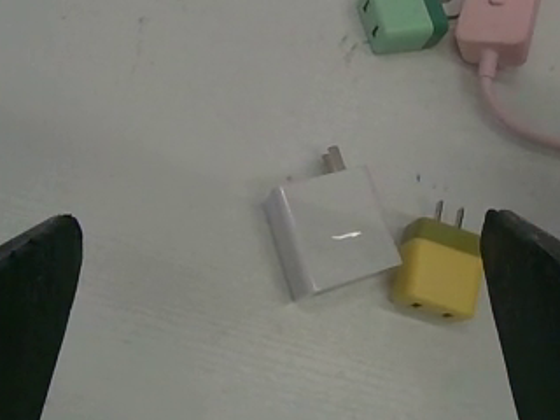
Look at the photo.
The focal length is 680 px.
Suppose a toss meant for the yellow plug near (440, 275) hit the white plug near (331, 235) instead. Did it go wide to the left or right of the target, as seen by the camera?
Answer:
left
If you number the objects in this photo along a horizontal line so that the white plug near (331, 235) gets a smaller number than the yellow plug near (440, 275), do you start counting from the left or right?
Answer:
left
